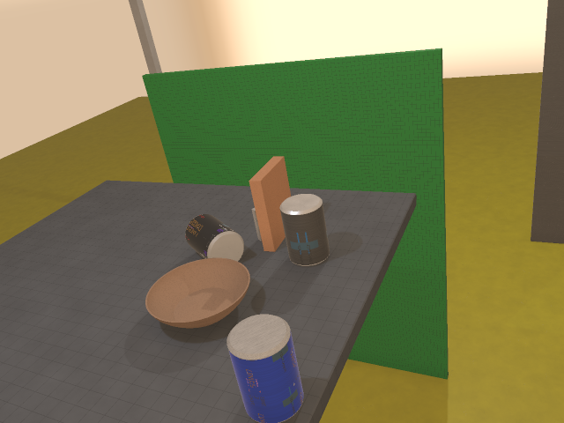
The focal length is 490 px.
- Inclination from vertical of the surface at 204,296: 90 degrees
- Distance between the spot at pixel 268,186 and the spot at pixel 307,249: 13.8 centimeters
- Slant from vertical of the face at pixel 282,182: 0 degrees
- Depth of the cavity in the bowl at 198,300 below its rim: 3.8 centimeters
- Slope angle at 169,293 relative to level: 46 degrees
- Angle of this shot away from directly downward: 63 degrees
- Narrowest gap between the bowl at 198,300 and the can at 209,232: 0.6 centimeters
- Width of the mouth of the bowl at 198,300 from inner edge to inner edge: 16.4 centimeters
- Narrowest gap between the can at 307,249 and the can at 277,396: 25.2 centimeters
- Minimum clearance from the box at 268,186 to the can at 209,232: 3.6 centimeters
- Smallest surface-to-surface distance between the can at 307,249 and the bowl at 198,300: 9.1 centimeters
